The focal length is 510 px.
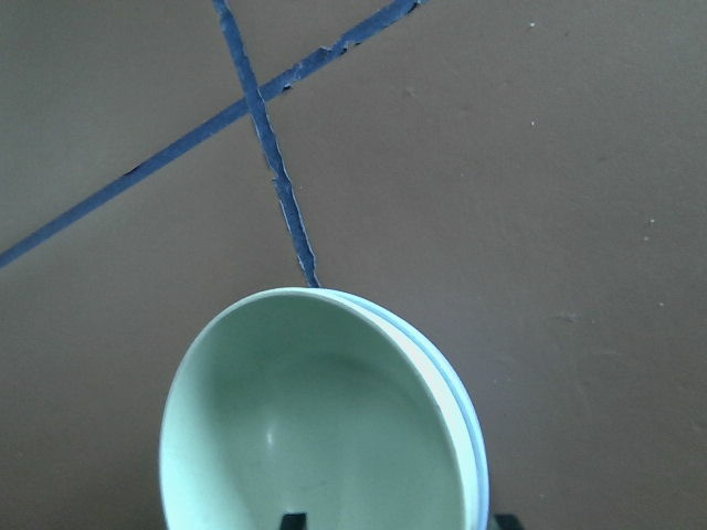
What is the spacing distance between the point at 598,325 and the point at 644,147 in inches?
2.94

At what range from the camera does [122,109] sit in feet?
1.07

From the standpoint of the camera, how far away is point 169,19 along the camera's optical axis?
314 millimetres

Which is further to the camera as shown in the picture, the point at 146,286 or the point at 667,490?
the point at 146,286

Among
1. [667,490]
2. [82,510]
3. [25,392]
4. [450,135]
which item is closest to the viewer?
[667,490]

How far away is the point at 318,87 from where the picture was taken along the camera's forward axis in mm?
269

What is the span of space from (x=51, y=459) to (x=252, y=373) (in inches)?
8.37

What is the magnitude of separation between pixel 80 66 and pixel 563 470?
0.38 m

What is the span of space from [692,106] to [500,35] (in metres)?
0.08

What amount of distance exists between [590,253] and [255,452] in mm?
170

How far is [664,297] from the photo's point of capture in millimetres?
202

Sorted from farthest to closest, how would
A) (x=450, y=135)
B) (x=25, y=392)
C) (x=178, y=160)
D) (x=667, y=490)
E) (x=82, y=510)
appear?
(x=25, y=392) → (x=82, y=510) → (x=178, y=160) → (x=450, y=135) → (x=667, y=490)

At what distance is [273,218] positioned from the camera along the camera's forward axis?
0.911 feet

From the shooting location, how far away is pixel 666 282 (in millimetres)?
202

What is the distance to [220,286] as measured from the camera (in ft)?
0.95

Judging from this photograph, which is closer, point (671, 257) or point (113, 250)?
point (671, 257)

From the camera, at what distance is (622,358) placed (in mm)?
207

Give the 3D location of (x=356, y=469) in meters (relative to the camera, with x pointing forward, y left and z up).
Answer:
(0.229, -0.001, -0.092)

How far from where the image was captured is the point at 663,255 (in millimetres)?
203

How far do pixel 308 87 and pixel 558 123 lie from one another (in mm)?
128

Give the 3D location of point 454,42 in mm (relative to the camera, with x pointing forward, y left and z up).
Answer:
(240, -47, 104)

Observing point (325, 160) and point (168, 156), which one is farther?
point (168, 156)

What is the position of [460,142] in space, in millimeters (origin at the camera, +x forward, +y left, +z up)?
(238, -49, 56)
